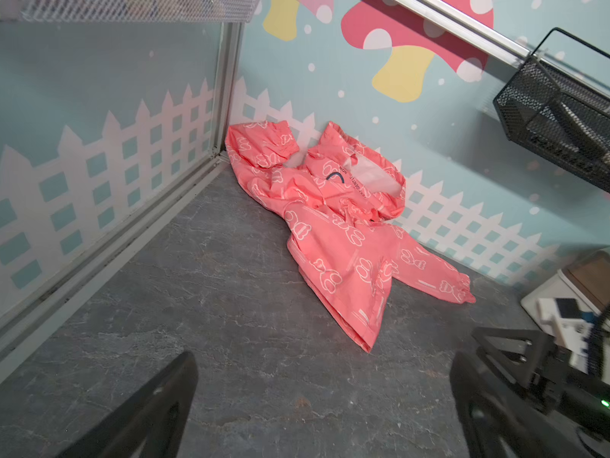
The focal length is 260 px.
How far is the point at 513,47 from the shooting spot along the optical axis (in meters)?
0.43

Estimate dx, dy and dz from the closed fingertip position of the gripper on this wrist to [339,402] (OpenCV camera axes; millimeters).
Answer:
(44, 178, 264)

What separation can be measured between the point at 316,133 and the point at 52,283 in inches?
21.82

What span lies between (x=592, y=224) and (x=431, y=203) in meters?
0.39

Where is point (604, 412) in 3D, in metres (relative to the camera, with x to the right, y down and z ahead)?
(0.329, 0.189, 0.267)

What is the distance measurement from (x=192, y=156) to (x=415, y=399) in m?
0.65

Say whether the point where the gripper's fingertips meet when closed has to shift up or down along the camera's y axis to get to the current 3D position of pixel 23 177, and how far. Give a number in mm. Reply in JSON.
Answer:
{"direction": "up", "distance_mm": 102}

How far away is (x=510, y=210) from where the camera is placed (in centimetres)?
63.1

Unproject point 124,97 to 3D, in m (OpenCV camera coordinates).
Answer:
(-0.259, -0.178, 0.380)

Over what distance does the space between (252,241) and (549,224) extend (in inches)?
29.32

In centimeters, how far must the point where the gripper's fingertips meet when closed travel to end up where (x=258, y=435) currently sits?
28.4

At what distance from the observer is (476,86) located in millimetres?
505

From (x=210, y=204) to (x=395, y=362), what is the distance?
44.1 centimetres

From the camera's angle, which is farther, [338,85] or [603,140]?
[338,85]

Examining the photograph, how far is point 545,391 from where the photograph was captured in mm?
283

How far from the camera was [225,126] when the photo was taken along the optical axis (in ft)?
2.20

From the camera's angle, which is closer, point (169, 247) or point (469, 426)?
point (469, 426)

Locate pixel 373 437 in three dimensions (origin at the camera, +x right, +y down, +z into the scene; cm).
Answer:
(9.3, 26.2, 34.4)

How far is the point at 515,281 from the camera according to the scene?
0.74 metres

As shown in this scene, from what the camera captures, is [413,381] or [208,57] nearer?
[413,381]

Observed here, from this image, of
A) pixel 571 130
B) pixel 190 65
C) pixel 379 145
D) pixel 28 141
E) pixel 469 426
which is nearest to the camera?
pixel 469 426

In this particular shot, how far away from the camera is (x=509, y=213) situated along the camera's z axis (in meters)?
0.64

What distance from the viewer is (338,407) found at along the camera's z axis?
1.166 ft

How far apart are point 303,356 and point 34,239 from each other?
0.38 m

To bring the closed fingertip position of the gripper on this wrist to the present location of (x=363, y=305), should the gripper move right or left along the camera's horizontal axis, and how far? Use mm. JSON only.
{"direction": "right", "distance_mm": 93}

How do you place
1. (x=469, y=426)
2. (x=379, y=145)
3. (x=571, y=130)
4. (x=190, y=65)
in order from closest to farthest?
(x=469, y=426) < (x=571, y=130) < (x=190, y=65) < (x=379, y=145)

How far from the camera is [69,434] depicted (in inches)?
10.44
